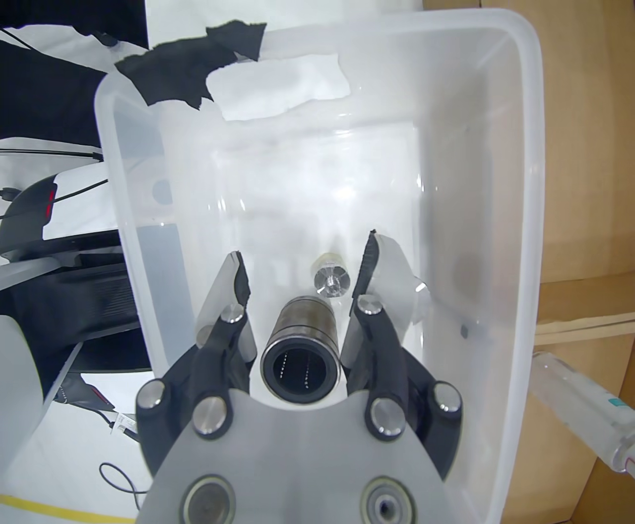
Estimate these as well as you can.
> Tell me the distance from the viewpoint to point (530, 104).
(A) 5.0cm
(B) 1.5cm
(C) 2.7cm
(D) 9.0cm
(D) 9.0cm
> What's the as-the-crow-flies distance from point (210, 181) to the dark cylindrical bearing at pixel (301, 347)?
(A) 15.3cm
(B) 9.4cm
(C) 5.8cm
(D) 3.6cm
(A) 15.3cm
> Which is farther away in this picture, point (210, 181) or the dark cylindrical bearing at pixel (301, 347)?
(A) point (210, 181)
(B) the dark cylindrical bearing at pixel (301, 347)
(A) point (210, 181)
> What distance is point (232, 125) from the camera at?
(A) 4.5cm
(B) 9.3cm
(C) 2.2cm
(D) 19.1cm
(D) 19.1cm
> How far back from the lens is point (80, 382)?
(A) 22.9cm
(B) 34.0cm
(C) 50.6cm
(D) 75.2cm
(C) 50.6cm
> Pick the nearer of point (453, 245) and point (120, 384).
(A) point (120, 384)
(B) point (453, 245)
(B) point (453, 245)
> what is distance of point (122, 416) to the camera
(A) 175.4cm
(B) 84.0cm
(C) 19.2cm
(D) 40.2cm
(B) 84.0cm
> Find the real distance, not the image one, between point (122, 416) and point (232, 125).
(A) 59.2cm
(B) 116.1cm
(B) 116.1cm
